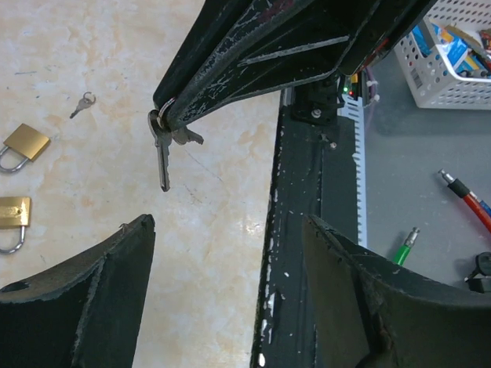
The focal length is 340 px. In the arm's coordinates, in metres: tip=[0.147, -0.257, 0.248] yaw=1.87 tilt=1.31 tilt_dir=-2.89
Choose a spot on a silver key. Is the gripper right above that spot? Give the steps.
Silver key: at (162, 136)
Where the gripper would land: (186, 291)
Error right in the picture ≈ -0.030 m
Error up in the picture ≈ 0.027 m
Picture right, in the arm's axes = (cos(yaw), sin(yaw)) = (cos(1.87), sin(1.87)) = (-0.295, 0.956)
Picture up, in the arm's axes = (-sin(yaw), cos(yaw)) = (-0.956, -0.295)
Move = error right × picture right + error up × picture up = -0.030 × (-0.295, 0.956) + 0.027 × (-0.956, -0.295) = (-0.017, -0.037) m
Target = tip + move = (0.147, -0.257) + (-0.017, -0.037) = (0.130, -0.294) m
Distance to move = √((-0.017)² + (-0.037)²) = 0.041 m
Lined up (within 0.02 m)? 0.041 ≥ 0.02, so no
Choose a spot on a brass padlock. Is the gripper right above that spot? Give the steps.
Brass padlock: at (27, 141)
Where the gripper would land: (186, 291)
Error right in the picture ≈ -0.186 m
Error up in the picture ≈ 0.153 m
Picture right, in the arm's axes = (cos(yaw), sin(yaw)) = (cos(1.87), sin(1.87)) = (-0.295, 0.956)
Picture up, in the arm's axes = (-sin(yaw), cos(yaw)) = (-0.956, -0.295)
Move = error right × picture right + error up × picture up = -0.186 × (-0.295, 0.956) + 0.153 × (-0.956, -0.295) = (-0.091, -0.223) m
Target = tip + move = (0.147, -0.257) + (-0.091, -0.223) = (0.056, -0.480) m
Distance to move = √((-0.091)² + (-0.223)²) = 0.241 m
Lined up (within 0.02 m)? 0.241 ≥ 0.02, so no
